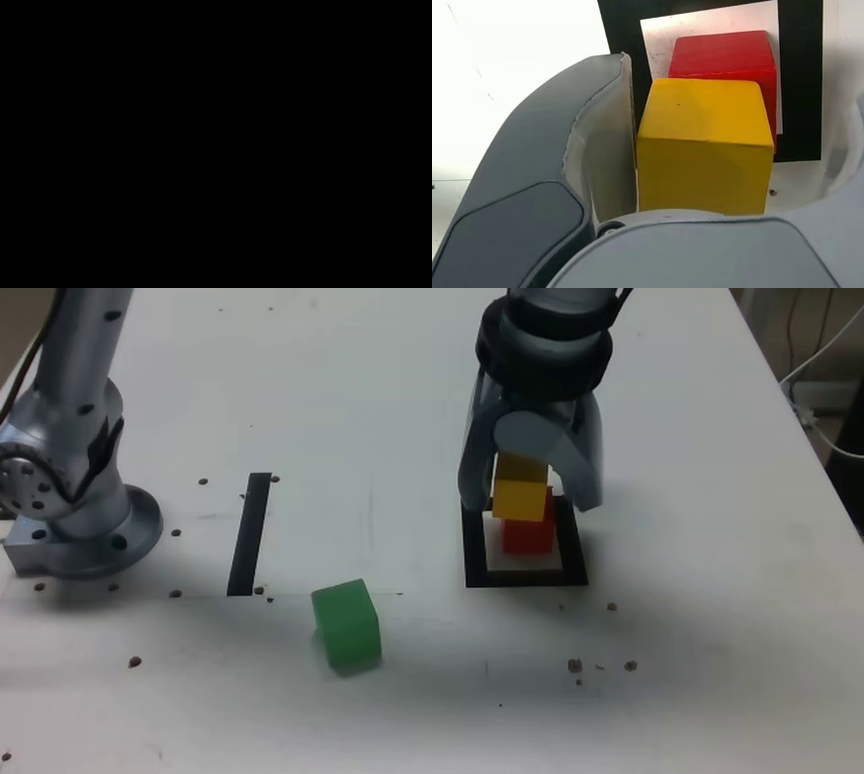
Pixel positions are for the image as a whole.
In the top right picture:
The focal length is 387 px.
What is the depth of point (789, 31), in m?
0.171
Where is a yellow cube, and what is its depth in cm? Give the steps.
Position in the image: (703, 142)
Edges: (637, 143), (773, 148)
Apparent span = sqrt((773 - 637)^2 + (148 - 143)^2) = 136 px
Physical span: about 4.1 cm
Depth = focal length * physical span / apparent span = 387 * 4.1 / 136 = 11.7 cm
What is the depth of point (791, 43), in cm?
17.3
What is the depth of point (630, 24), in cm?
18.4
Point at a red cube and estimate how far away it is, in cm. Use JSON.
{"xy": [724, 56], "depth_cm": 15.6}
